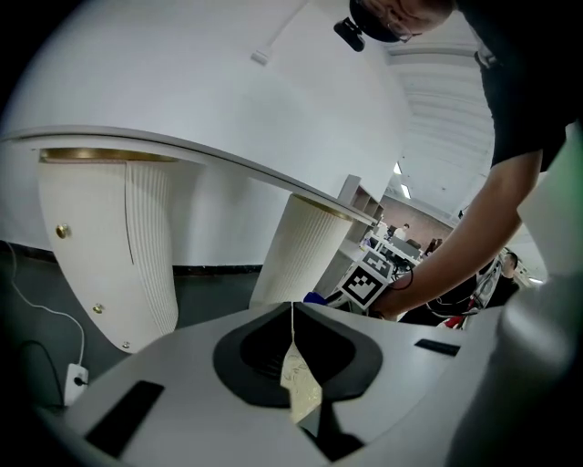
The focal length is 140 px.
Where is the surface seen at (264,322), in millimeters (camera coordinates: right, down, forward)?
(-16, 55, 76)

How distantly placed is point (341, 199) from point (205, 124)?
1.092 metres

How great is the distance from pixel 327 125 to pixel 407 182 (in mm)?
4368

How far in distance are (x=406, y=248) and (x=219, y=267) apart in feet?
12.734

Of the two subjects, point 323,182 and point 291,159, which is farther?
point 323,182

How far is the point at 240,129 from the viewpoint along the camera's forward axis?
55.8 centimetres

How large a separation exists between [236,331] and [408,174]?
4.776 metres

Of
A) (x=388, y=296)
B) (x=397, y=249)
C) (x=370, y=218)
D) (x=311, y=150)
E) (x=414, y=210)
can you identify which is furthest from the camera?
(x=414, y=210)

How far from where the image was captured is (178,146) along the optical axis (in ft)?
0.449

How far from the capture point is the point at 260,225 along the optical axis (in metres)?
0.901

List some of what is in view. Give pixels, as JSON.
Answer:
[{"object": "seat", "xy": [301, 390]}]

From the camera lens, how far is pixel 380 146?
114.7 cm

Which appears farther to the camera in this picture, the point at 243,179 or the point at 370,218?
the point at 243,179

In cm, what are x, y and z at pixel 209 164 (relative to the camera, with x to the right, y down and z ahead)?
(-12.5, -10.6, 18.0)

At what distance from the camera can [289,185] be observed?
10.75 inches

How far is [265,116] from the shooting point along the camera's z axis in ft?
1.898

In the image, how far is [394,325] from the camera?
62mm

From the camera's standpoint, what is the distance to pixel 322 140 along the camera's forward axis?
0.813m
